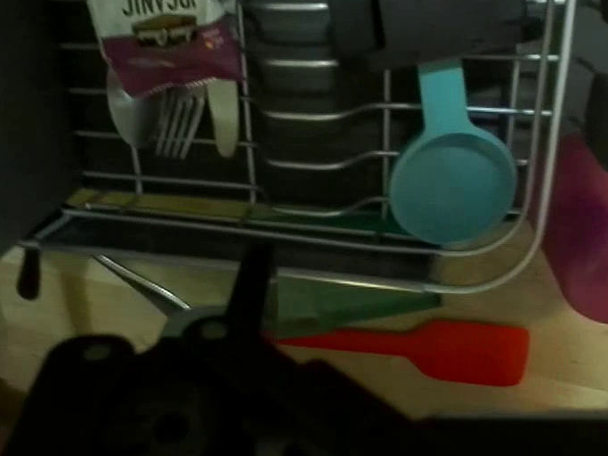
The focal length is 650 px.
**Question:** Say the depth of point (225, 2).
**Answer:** 33.9 cm

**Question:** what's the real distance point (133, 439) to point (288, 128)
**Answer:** 31.8 cm

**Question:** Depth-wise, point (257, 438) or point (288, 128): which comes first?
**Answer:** Point (257, 438)

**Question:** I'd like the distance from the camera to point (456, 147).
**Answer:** 34.8 cm

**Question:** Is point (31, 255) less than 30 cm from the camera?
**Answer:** No

